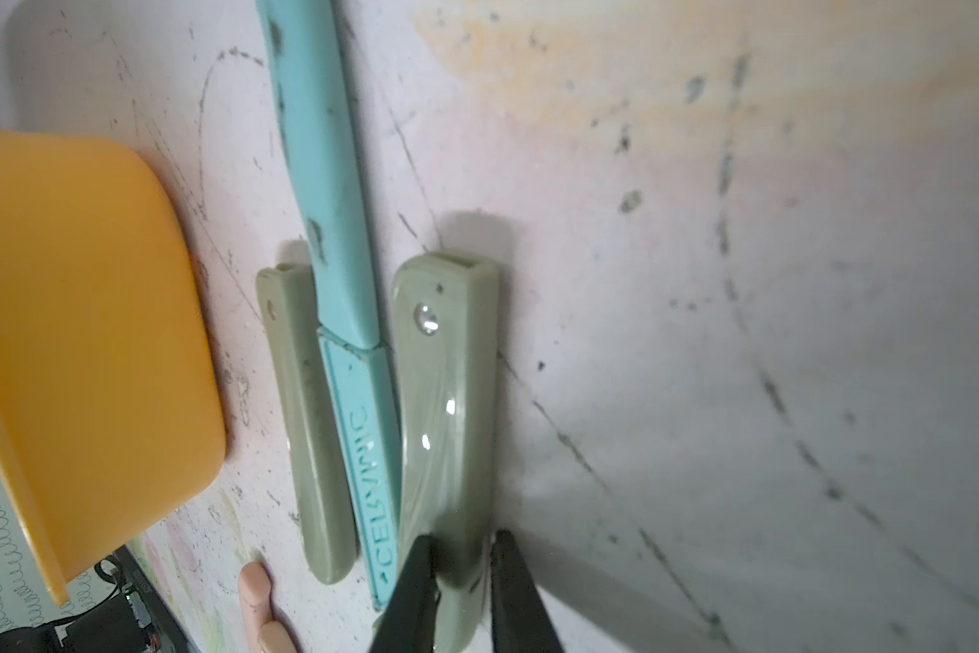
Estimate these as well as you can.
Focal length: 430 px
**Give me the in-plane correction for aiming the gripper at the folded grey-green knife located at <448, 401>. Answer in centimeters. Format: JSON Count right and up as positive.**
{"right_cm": -0.2, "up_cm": 3.7}

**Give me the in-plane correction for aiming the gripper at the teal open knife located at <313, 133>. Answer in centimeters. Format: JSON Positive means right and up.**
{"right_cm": -3.0, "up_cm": 7.9}

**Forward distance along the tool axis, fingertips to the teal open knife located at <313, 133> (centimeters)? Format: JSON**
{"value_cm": 3.1}

